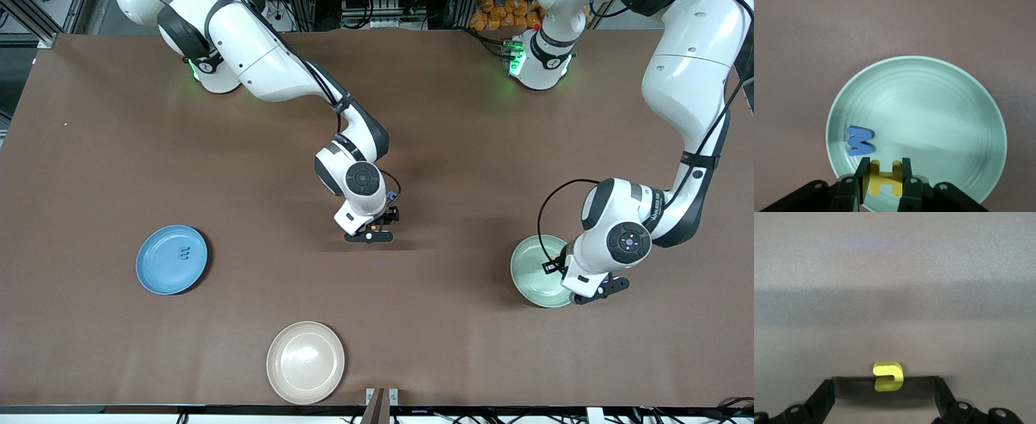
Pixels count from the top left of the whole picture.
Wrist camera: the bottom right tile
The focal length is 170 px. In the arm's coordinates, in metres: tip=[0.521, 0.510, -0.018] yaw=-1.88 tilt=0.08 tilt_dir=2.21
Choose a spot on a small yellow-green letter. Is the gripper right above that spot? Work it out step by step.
Small yellow-green letter: at (898, 377)
Spot straight below the gripper: (884, 380)
Gap right in the image ~ 0.013 m
Gap up in the image ~ 0.017 m
Image right, in the arm's axes = (cos(yaw), sin(yaw)) = (cos(-1.88), sin(-1.88)) = (-0.304, -0.953)
Image up, in the arm's axes = (-sin(yaw), cos(yaw)) = (0.953, -0.304)
Move = gap right * image right + gap up * image up = 0.013 * (-0.304, -0.953) + 0.017 * (0.953, -0.304) = (0.012, -0.018) m
Goal = tip + move = (0.521, 0.510) + (0.012, -0.018) = (0.533, 0.492) m
Length of the move = sqrt(0.012**2 + (-0.018)**2) = 0.022 m
Lined up (within 0.02 m)? 0.022 >= 0.02, so no
